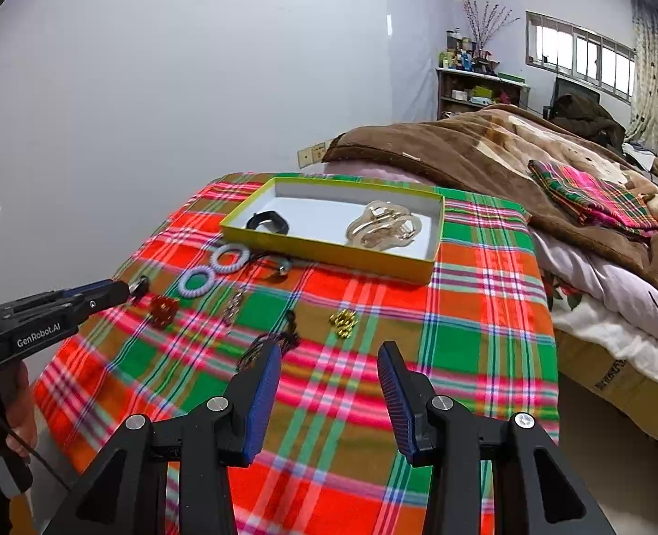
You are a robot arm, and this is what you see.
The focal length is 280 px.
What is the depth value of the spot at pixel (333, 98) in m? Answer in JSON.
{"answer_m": 1.248}
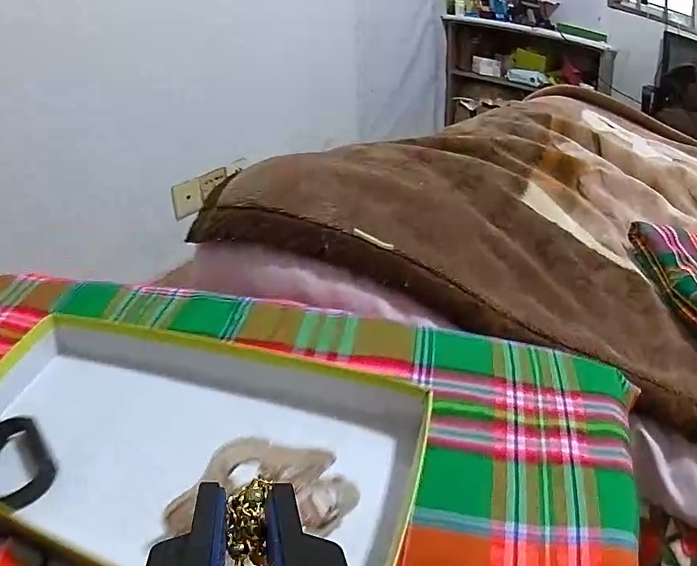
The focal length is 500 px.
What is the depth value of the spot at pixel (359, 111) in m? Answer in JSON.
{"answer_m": 1.690}
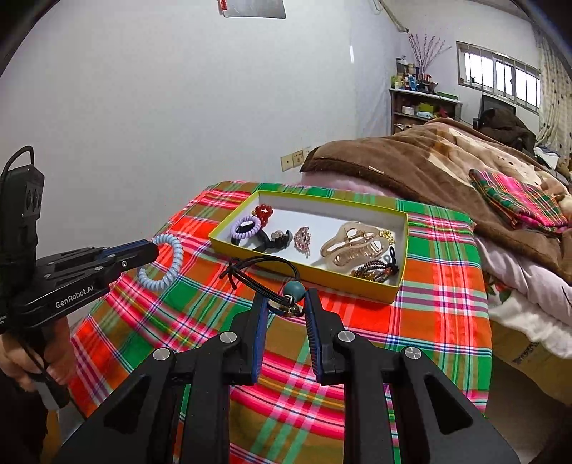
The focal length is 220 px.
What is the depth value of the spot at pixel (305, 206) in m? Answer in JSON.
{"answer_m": 0.387}
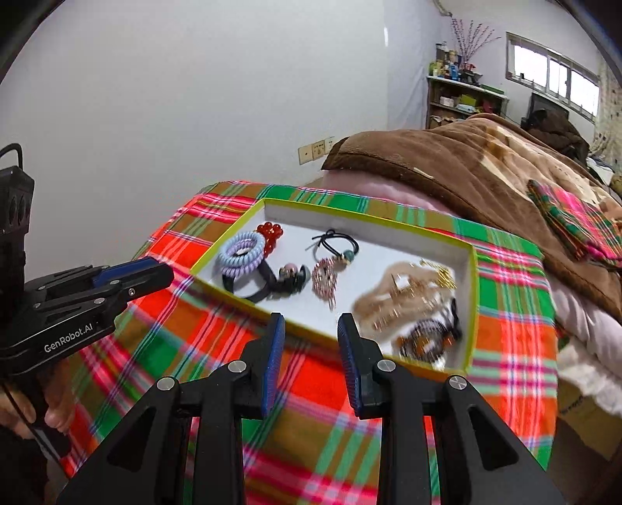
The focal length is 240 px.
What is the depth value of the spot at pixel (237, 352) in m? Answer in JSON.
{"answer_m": 0.201}
